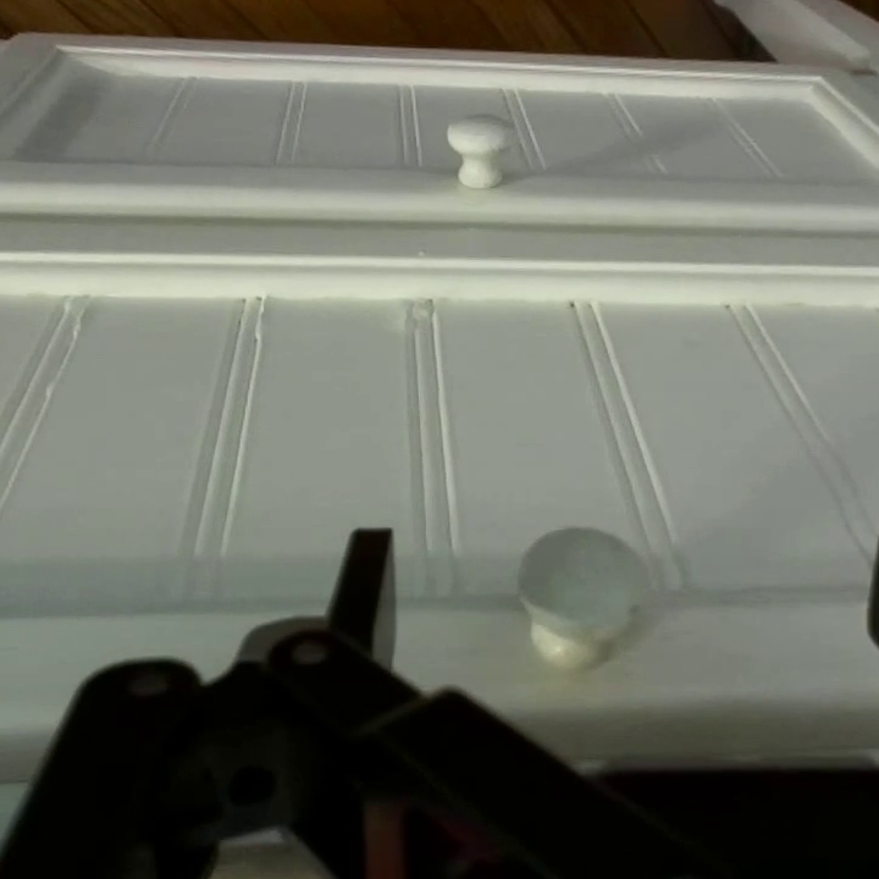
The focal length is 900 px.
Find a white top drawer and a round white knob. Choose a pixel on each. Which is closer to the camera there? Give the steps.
White top drawer: at (370, 426), depth ≈ 25.2 cm
Round white knob: at (585, 591), depth ≈ 17.4 cm
Comparison: 17.4 < 25.2
Closer to the camera: round white knob
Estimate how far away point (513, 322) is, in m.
0.298
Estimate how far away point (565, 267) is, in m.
0.311
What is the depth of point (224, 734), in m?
0.110
